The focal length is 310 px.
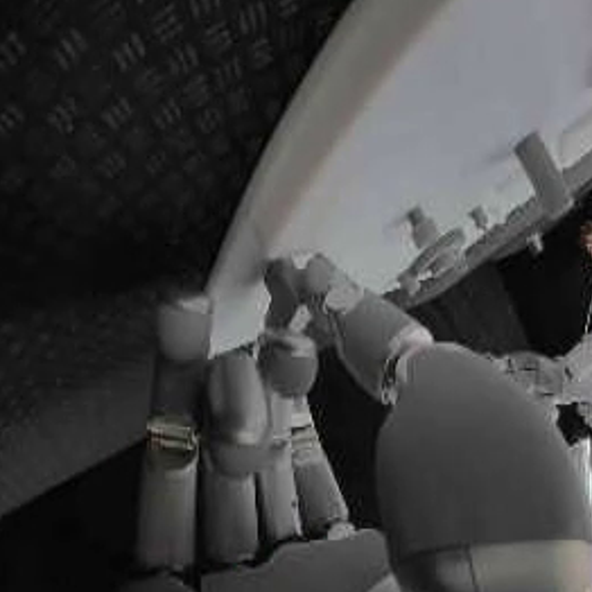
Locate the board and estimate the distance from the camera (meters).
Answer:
[500, 68], 0.070 meters

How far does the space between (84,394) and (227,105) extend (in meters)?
0.14

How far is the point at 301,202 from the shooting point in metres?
0.09

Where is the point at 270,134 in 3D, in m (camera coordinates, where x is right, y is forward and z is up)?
(-0.008, 0.087, 0.038)

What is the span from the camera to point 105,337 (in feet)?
0.38

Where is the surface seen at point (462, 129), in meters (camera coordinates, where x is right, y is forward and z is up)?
(0.055, 0.092, 0.049)

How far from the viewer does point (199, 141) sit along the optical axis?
78mm

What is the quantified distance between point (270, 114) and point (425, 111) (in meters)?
0.04

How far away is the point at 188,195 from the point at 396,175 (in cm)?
6.7

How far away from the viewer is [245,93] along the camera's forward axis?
0.07 metres

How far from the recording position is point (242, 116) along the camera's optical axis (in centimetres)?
7.9

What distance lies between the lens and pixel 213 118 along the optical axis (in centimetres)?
7.5

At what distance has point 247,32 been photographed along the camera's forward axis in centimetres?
6.1

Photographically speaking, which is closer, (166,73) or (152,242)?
(166,73)

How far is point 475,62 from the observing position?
6.5cm

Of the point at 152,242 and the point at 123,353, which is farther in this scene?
the point at 123,353

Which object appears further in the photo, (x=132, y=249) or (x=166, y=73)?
(x=132, y=249)

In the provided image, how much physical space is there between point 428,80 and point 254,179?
55 millimetres
